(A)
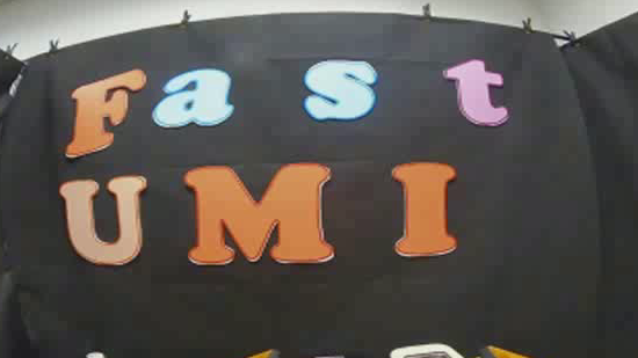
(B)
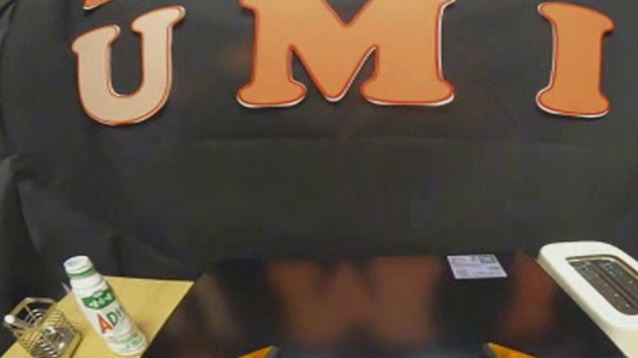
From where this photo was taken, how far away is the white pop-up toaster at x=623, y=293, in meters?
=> 0.307 m
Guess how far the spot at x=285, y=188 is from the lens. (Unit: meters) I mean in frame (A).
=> 0.916 m
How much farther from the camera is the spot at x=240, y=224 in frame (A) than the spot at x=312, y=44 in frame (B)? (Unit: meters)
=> 0.294 m
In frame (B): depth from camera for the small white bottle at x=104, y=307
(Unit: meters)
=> 0.434 m
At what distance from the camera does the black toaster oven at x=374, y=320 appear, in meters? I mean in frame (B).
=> 0.280 m
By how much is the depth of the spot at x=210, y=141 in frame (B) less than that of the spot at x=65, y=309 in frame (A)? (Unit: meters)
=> 0.188 m
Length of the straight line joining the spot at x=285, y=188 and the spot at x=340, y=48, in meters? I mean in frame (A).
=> 0.456 m
